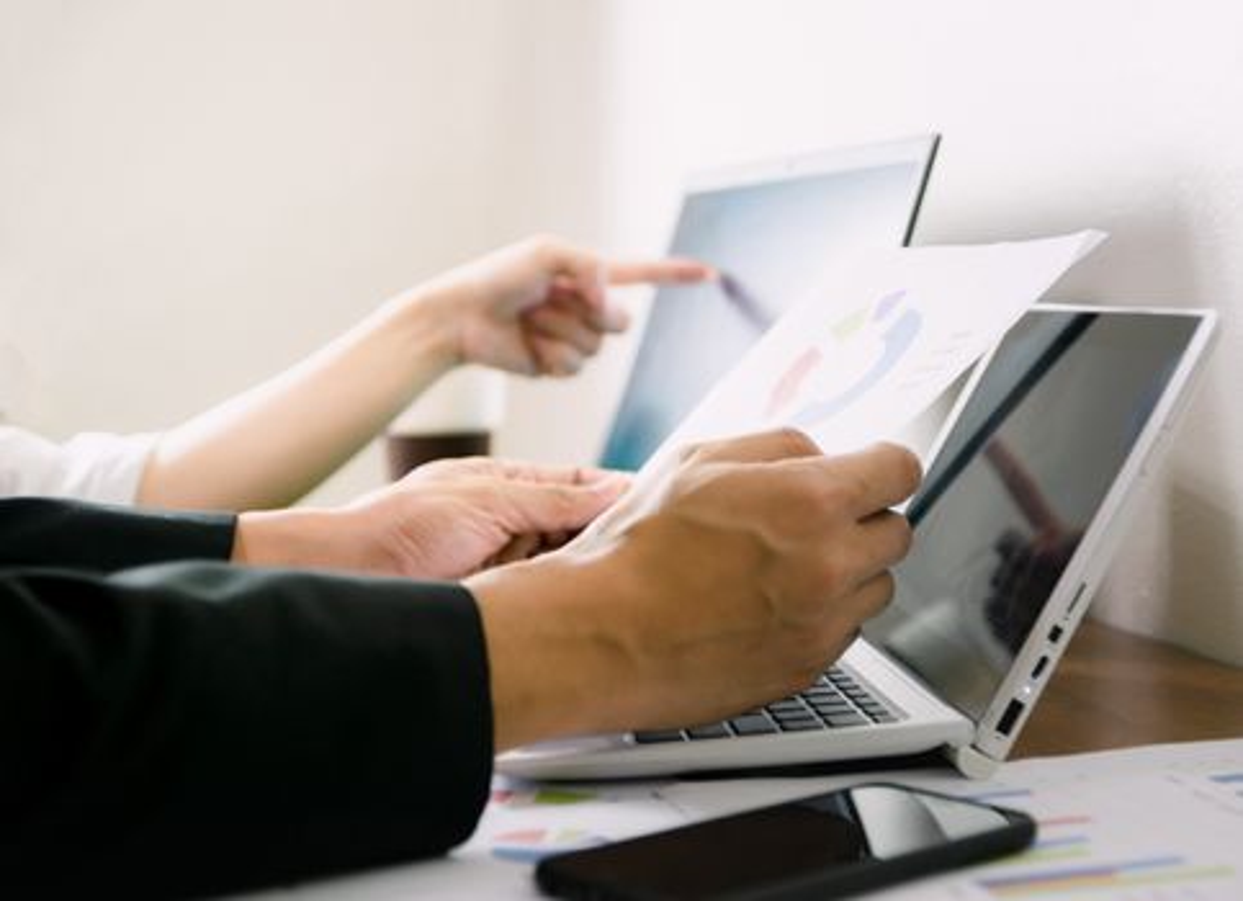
(1) Find the depth of the laptop keyboard. I need it in m.
Solution: roughly 0.899 meters
(2) Report the point-to-point distance between the laptop screen at pixel <1020, 487> and the laptop keyboard at pixel <796, 714>. I need it in m.
Solution: roughly 0.160 meters
(3) So how far away from us is the laptop screen at pixel <1020, 487> in this picture? I need it in m.
Solution: roughly 0.976 meters
